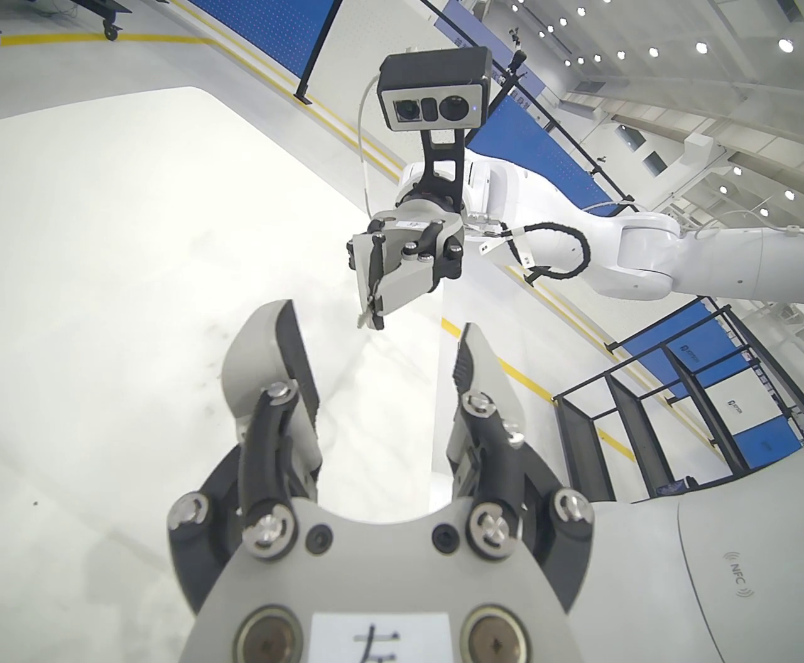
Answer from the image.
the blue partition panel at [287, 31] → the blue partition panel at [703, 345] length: 526.0 cm.
